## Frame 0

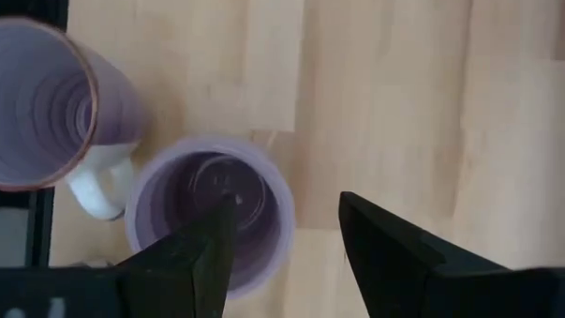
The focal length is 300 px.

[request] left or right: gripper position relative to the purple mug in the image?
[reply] Right.
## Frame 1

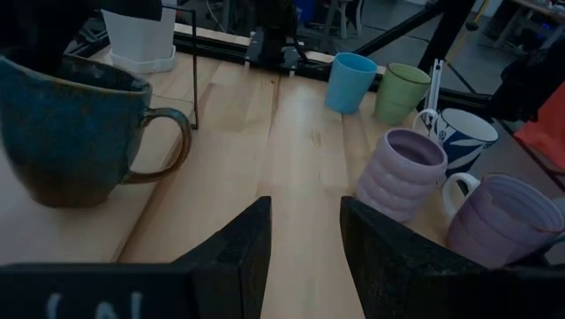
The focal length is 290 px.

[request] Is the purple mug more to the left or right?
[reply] Right.
